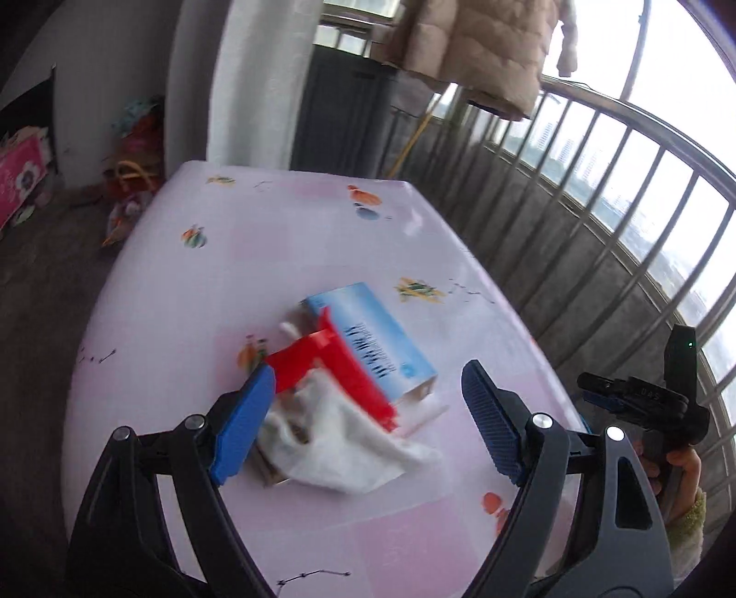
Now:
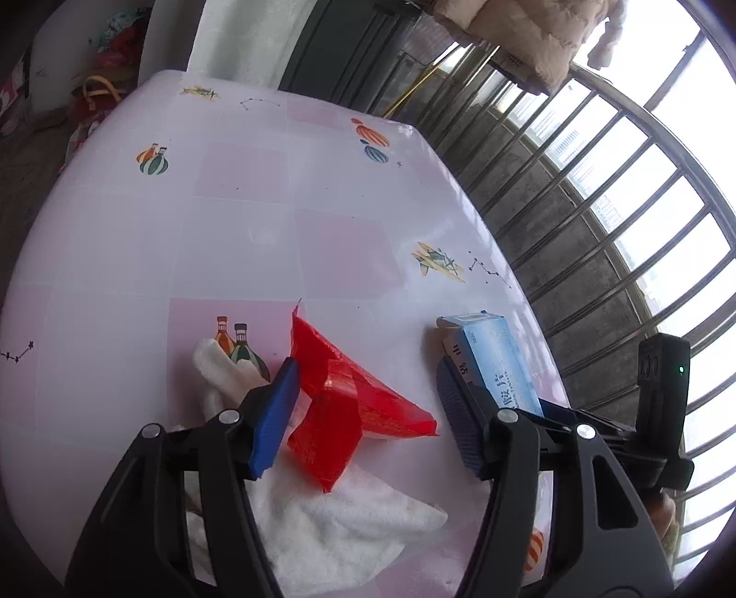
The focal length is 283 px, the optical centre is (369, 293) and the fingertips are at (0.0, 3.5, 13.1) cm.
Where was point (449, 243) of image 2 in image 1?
[431, 274]
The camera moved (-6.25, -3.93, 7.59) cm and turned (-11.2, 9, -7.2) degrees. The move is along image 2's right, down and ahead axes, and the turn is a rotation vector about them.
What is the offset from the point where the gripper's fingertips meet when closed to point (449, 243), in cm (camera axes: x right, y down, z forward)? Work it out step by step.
Match in image 1: (431, 274)
Lens distortion: small
With the camera's turn undone = (431, 274) rotated by (11.2, -9, 7.2) degrees = (392, 223)
Shift in x = 392 − 449 = -57 px
Pixels from centre = 392 − 369 = 23 px
Depth = (focal length × move right − pixels from centre × move ahead) ÷ shift = (283 × (-6.25) − 23 × 7.59) ÷ (-57) = (-1768.75 − 174.57) ÷ (-57) = -1943.32 ÷ (-57) = 34.1 cm
Right of the camera ≈ 9.9 cm
Down from the camera ≈ -6.3 cm
From the fingertips = (right, down, depth) − fingertips = (9.9, -6.3, 34.1) − (0.0, 3.5, 13.1) = (9.9, -9.8, 21.0) cm
Is that point where the fingertips would close? no
